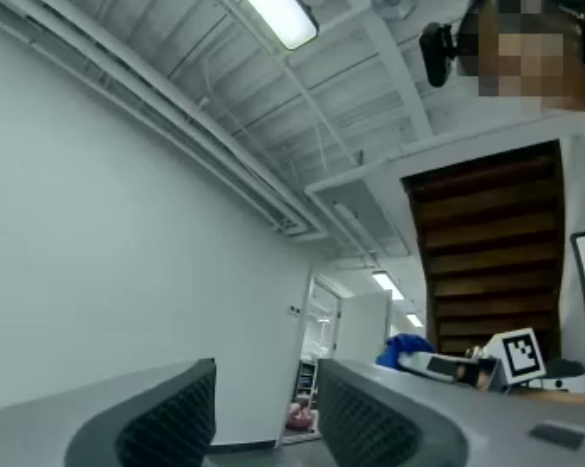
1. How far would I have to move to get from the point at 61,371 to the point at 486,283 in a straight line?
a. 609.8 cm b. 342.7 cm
b
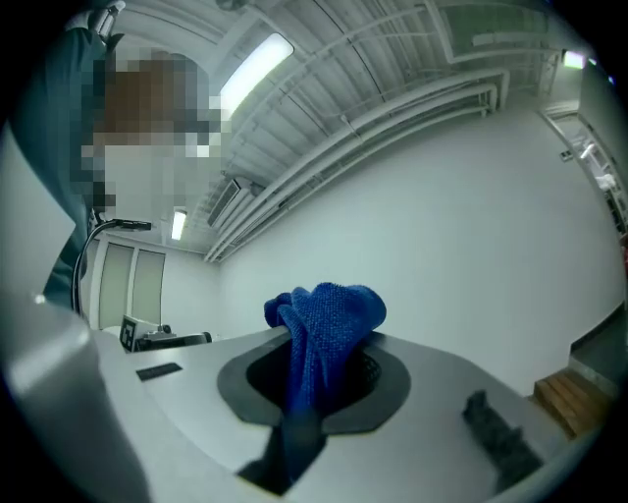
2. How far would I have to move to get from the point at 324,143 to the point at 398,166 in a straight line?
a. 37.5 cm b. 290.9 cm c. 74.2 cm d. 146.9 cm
c
